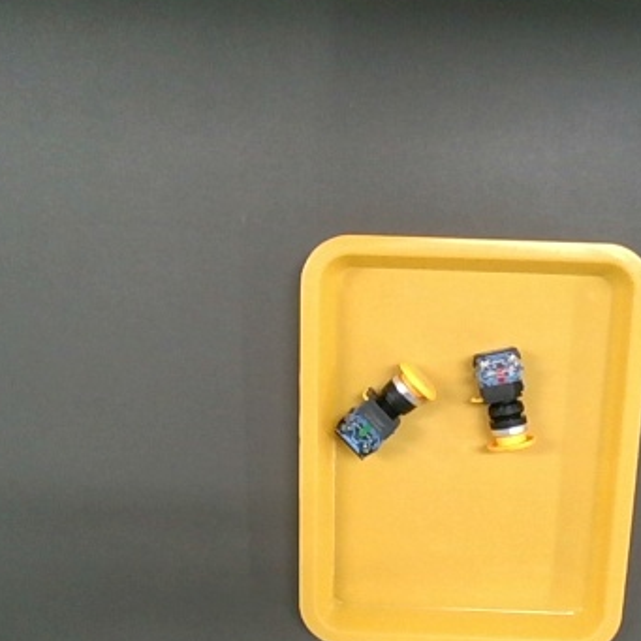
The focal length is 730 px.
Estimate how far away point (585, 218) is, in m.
0.564
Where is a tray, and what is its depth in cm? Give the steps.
Pixel: (442, 544)
Opposite edges: (301, 438), (635, 452)
Size in pixels = √((635 − 301)² + (452 − 438)²) = 334 px
Physical size ≈ 26.4 cm
Distance = focal length × physical size / size in pixels = 730 × 26.4 / 334 = 57.7 cm
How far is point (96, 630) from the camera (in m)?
0.648
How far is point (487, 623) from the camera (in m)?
0.621
